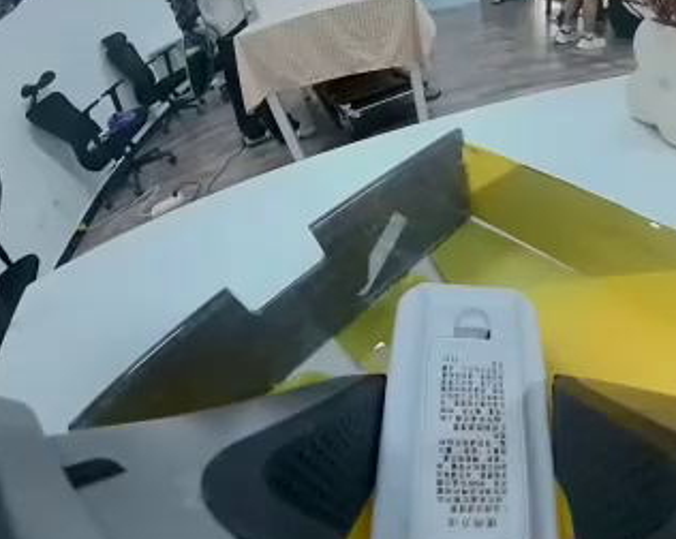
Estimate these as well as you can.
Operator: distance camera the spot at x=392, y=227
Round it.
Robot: ~6 inches.
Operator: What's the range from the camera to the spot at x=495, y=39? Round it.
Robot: ~97 inches.
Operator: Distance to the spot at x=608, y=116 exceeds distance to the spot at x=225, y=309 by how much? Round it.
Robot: ~2 inches.
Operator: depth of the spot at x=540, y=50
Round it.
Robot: ~81 inches.
